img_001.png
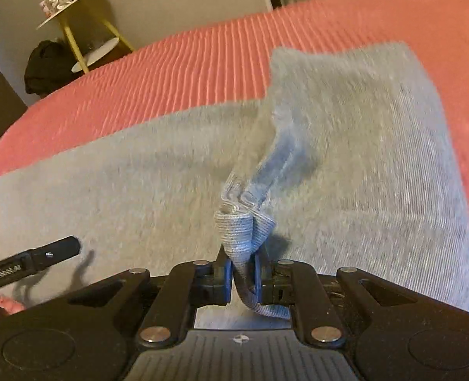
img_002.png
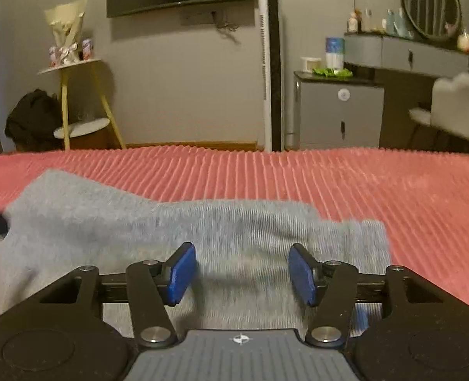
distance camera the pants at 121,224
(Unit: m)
0.22 m
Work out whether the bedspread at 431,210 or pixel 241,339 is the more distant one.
the bedspread at 431,210
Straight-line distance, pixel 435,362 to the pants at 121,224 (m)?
0.22 m
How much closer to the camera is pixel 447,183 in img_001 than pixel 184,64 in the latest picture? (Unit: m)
1.52 m
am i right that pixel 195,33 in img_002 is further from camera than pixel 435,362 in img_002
yep
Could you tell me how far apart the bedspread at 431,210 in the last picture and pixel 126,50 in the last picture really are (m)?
1.91 m
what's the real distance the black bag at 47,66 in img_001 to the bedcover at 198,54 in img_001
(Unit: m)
1.73 m
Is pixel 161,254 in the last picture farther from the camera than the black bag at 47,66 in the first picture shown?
nope
